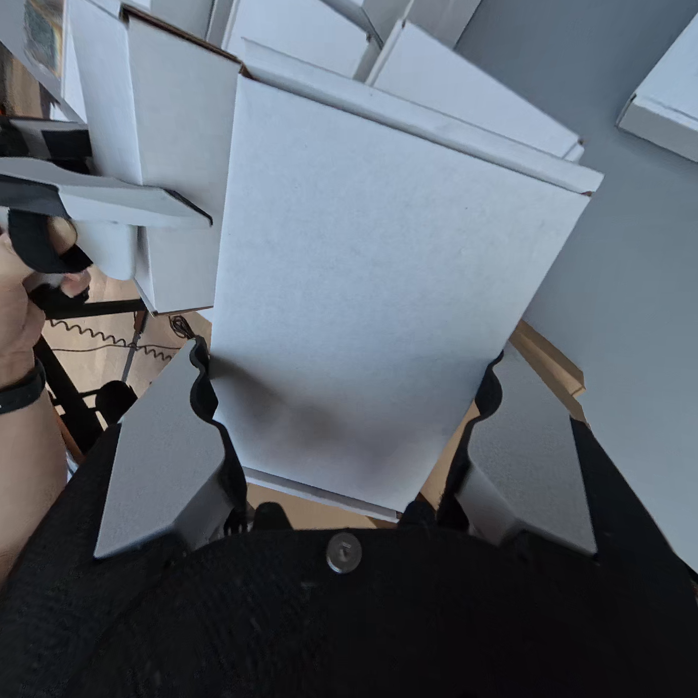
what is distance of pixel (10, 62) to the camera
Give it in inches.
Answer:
Approximately 93.0 inches.
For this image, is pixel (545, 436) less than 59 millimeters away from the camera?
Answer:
Nope
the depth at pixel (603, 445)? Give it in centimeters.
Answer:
Approximately 33.7 centimeters.
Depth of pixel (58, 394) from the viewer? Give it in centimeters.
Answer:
About 127.3 centimeters from the camera.
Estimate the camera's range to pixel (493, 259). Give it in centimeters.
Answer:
It's about 9.1 centimeters away.
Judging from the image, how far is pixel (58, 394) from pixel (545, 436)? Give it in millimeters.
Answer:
It comes to 1785 millimeters.
